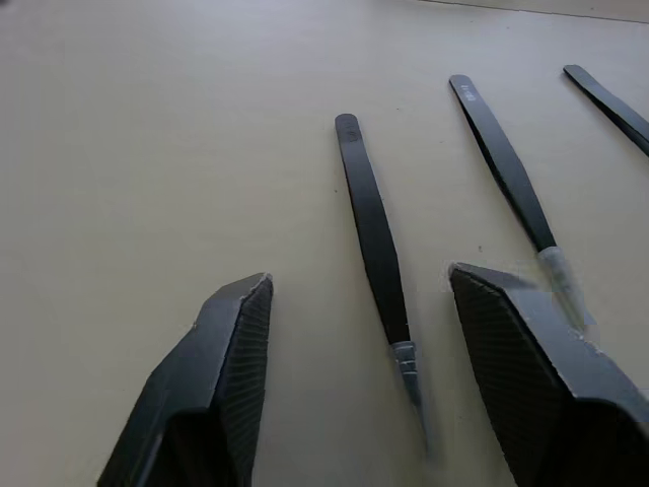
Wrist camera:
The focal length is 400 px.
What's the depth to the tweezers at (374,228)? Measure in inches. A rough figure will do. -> 4 inches.
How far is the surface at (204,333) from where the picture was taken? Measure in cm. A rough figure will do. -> 7 centimeters.
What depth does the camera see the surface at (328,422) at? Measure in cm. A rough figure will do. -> 8 centimeters.
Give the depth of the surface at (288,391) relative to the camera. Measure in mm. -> 89 millimeters.
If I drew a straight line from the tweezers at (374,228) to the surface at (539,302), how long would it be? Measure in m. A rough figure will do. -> 0.05 meters.
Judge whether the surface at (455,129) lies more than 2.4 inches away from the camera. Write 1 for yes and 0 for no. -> 1
